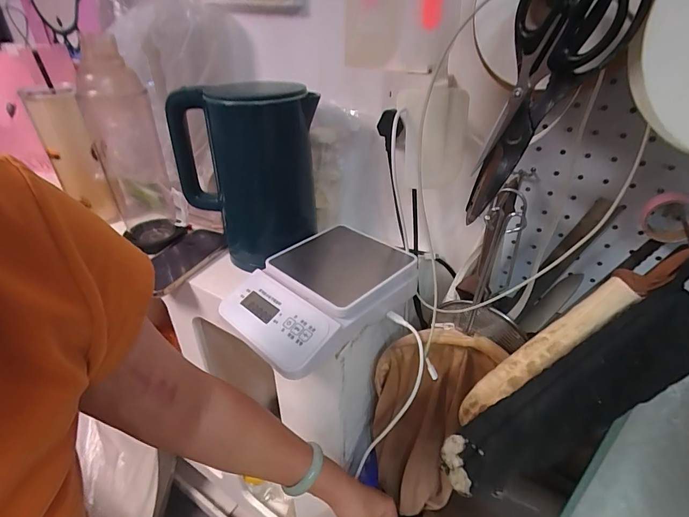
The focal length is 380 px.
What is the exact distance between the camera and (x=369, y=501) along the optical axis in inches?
18.72

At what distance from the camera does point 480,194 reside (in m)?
0.349

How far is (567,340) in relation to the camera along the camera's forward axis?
0.324 m

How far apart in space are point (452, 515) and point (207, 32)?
2.794ft

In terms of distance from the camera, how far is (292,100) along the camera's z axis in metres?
0.463

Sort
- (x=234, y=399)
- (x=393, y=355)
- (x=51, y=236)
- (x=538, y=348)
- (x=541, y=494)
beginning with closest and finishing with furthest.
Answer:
(x=51, y=236) < (x=538, y=348) < (x=234, y=399) < (x=393, y=355) < (x=541, y=494)

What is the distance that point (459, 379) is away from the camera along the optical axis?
0.464 metres

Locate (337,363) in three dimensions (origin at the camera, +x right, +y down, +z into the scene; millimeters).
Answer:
(-8, 120, 436)

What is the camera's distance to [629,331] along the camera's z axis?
0.294 meters

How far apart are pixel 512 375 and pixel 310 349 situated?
0.196 meters

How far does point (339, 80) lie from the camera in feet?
1.935

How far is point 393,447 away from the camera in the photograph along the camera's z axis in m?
0.532

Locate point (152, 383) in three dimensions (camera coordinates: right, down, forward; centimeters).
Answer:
(-14.6, 9.5, 29.1)

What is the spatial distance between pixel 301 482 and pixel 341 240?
1.013ft

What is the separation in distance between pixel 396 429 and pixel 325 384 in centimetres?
14.5

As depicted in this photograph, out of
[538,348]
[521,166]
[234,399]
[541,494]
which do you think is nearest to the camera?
[538,348]

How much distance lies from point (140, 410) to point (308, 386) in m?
0.218

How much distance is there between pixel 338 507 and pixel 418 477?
114mm

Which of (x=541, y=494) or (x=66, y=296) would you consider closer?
(x=66, y=296)

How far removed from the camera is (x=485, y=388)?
344 mm

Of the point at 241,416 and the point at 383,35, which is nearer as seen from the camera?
the point at 383,35

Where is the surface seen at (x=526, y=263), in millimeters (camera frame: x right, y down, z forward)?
(245, 6, 515)

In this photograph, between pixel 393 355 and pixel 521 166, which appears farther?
pixel 393 355
